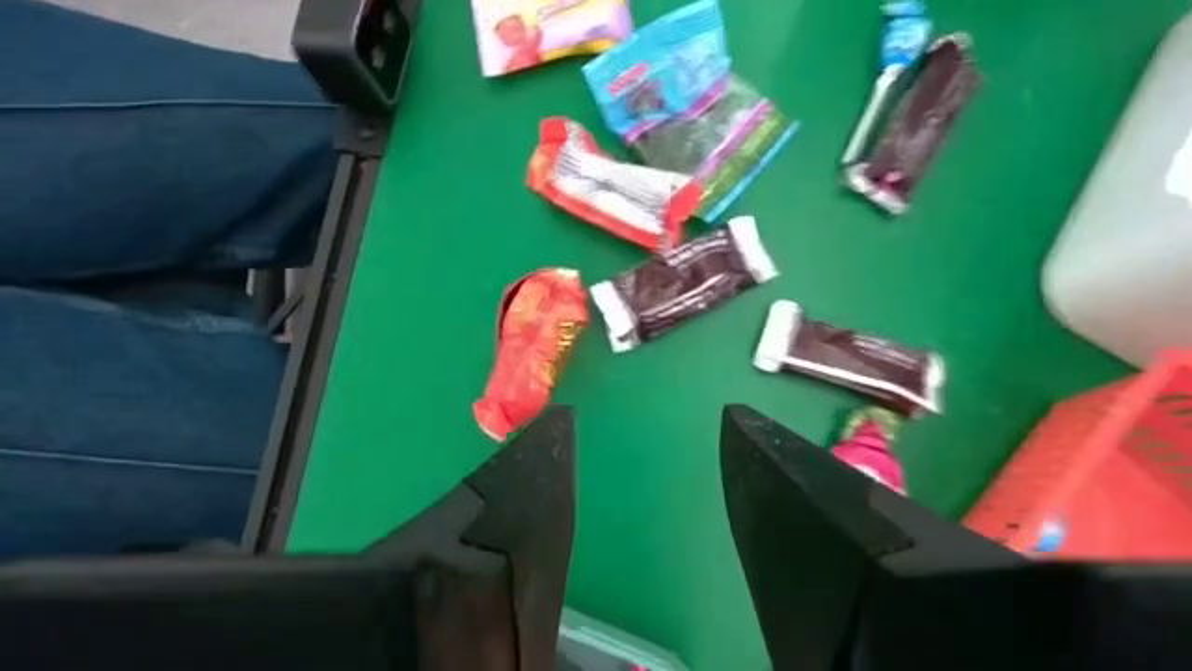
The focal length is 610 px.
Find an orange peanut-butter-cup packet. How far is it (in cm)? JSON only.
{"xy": [544, 306], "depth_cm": 25.3}
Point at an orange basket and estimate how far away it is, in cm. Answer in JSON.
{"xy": [1086, 472], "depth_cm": 20.3}
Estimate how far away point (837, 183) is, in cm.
27.9
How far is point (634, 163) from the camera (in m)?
0.277
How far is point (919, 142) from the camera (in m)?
0.268
